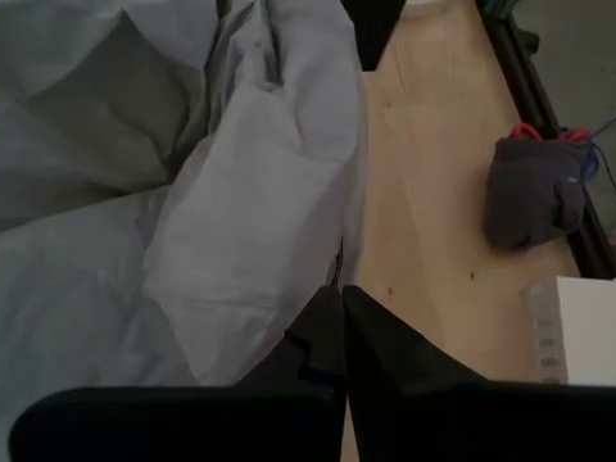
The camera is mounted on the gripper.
Query: does the camera sit more than 0.04 m from point <329, 311>
Result: Yes.
Query: does the camera sit more than 0.2 m from point <520, 86>
Result: Yes.
Query: does the camera sit more than 0.28 m from point <416, 116>
Result: Yes.
Query: does the camera sit more than 0.17 m from point <510, 232>
Result: Yes.
Query: does the camera sit more than 0.25 m from point <484, 338>
Result: Yes.
Query: does the camera sit more than 0.85 m from point <516, 68>
Result: No.
Query: How far back from the lens is point <494, 69>? (Unit: m) Round it. Tell me briefly.
Result: 0.43 m.
